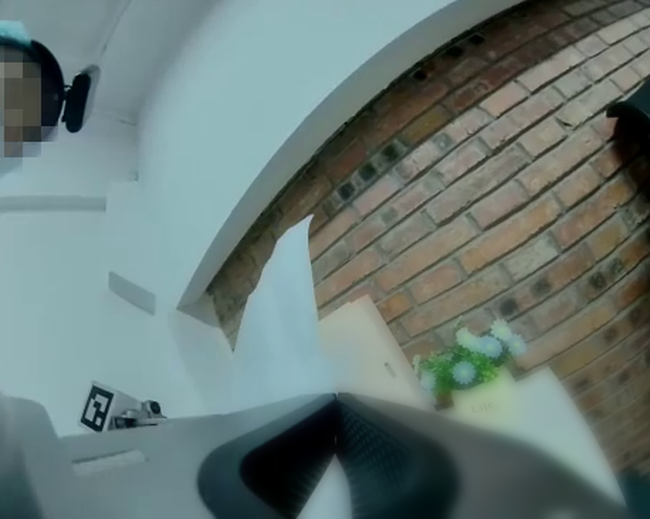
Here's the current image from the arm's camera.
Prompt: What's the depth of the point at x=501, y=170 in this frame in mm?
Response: 339 millimetres.

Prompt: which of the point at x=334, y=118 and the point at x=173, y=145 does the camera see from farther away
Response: The point at x=173, y=145.

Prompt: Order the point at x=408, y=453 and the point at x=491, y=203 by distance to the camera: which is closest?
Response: The point at x=408, y=453.

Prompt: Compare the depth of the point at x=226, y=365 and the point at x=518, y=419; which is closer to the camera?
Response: The point at x=518, y=419.

